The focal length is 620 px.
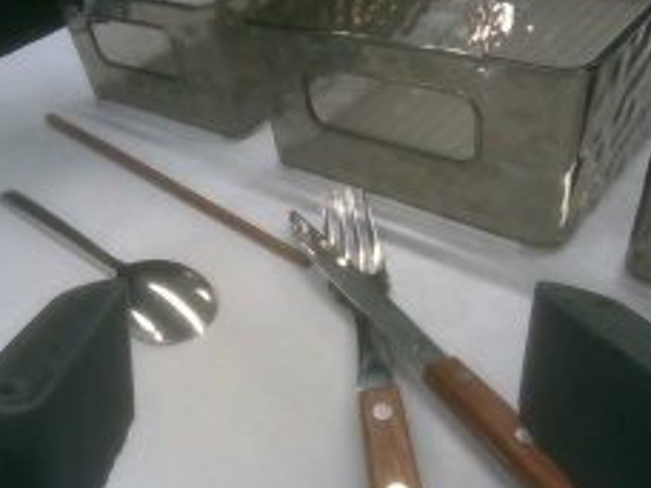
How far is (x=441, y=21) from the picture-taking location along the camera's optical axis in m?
0.42

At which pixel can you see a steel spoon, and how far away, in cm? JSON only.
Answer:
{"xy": [158, 298], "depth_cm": 26.1}

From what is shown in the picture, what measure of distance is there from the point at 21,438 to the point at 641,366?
0.07m

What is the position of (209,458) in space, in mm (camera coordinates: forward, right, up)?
(198, -38, -70)

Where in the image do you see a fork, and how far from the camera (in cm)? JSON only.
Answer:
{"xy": [361, 241], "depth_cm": 27.3}

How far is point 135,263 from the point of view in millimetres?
274

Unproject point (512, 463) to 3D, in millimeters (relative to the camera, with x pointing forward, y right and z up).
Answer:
(176, 52, -62)

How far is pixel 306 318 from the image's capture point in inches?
9.49

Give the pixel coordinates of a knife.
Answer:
(538,463)

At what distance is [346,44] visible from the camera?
250 millimetres

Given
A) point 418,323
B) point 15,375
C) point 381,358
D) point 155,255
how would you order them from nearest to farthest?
point 15,375 → point 381,358 → point 418,323 → point 155,255

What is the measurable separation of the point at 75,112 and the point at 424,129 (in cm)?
23.7

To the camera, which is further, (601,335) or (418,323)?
(418,323)

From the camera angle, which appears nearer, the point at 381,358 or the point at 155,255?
the point at 381,358

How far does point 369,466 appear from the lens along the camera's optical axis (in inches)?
6.99

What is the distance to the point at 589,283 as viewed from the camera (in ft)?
0.78

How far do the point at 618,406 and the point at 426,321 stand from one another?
0.493 ft

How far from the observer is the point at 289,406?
21.0 centimetres

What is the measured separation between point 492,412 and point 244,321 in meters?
0.10

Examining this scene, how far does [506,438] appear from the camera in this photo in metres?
0.18
